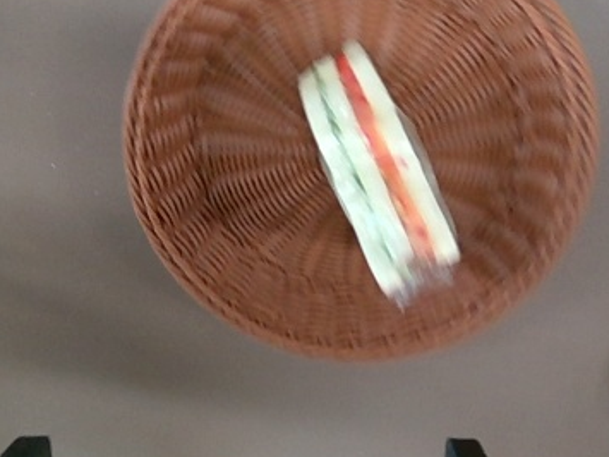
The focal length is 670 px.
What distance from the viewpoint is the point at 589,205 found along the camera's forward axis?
473 mm

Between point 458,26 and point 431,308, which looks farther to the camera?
point 431,308

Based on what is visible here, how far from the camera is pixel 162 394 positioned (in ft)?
1.850

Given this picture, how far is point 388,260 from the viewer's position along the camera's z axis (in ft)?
1.196

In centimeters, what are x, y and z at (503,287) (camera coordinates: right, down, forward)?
(13.4, 4.0, 44.7)

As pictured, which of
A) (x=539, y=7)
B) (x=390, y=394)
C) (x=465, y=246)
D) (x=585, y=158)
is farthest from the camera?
(x=390, y=394)

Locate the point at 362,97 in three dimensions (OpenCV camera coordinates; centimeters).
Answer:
(3.4, -7.6, 38.7)

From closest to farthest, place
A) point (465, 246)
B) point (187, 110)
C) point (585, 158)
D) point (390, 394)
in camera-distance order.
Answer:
point (585, 158) < point (187, 110) < point (465, 246) < point (390, 394)

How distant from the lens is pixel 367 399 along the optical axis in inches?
21.73

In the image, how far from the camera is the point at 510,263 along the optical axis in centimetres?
44.8

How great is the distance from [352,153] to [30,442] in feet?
0.881

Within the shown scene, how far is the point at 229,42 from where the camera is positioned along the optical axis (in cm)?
43.1

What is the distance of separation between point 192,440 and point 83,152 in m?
0.269

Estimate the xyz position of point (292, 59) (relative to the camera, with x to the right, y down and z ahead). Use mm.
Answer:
(-8, -110, 436)

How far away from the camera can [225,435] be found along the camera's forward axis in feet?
1.893

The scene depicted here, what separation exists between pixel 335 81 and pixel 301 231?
0.405ft

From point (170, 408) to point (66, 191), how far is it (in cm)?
20.6

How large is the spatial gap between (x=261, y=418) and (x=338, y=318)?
14.1cm

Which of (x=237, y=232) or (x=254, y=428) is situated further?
(x=254, y=428)

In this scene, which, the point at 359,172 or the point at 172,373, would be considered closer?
the point at 359,172

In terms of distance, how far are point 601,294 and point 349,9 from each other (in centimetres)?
28.2

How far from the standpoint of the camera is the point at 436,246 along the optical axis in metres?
0.359

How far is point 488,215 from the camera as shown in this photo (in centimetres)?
46.6
